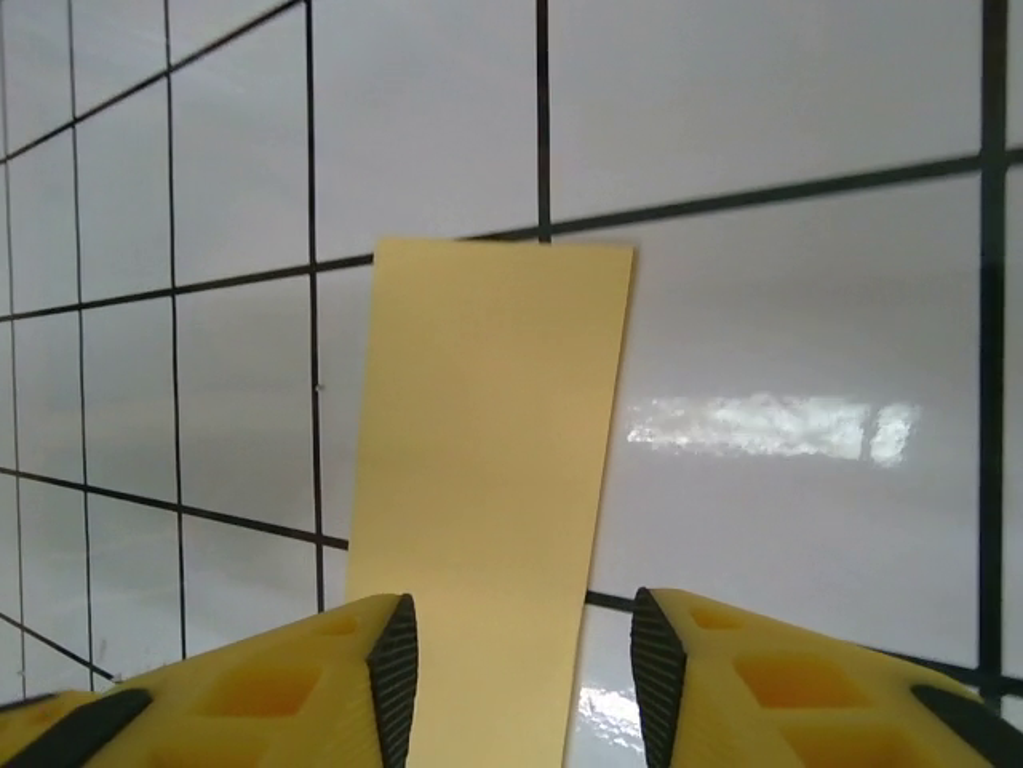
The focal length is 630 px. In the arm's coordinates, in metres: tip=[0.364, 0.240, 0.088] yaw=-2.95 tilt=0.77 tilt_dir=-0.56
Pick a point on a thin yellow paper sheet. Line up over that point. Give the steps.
Thin yellow paper sheet: pixel (496, 336)
Where the gripper would land: (698, 537)
Error right in the image ~ -0.057 m
Error up in the image ~ 0.054 m
Image right, in the arm's axes = (cos(yaw), sin(yaw)) = (cos(-2.95), sin(-2.95)) = (-0.982, -0.190)
Image up, in the arm's axes = (-sin(yaw), cos(yaw)) = (0.190, -0.982)
Move = error right * image right + error up * image up = -0.057 * (-0.982, -0.190) + 0.054 * (0.190, -0.982) = (0.066, -0.042) m
Target = tip + move = (0.364, 0.240) + (0.066, -0.042) = (0.430, 0.198) m
Distance to move = sqrt(0.066**2 + (-0.042)**2) = 0.078 m
Lined up before the move (within 0.02 m)? 0.078 >= 0.02, so no
